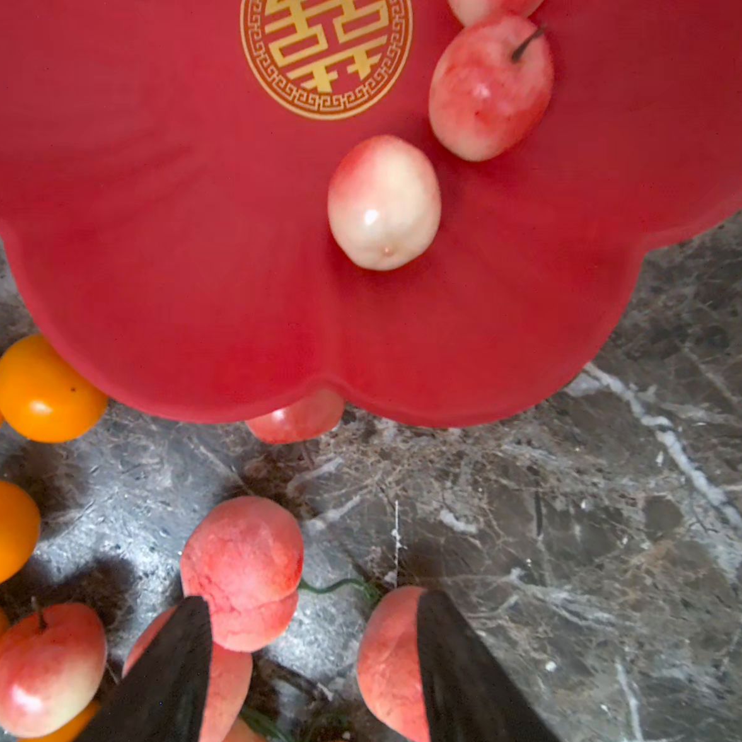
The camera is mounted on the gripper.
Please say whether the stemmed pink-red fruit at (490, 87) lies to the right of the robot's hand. yes
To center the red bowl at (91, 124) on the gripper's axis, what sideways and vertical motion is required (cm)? left by 7.0; up by 9.4
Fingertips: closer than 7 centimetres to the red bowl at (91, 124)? no
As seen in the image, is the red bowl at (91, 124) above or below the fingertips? above
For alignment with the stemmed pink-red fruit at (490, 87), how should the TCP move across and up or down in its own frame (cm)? right by 5.0; up by 10.3
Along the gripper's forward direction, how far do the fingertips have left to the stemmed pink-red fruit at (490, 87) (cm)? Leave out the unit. 8.2
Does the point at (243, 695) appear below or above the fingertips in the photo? below
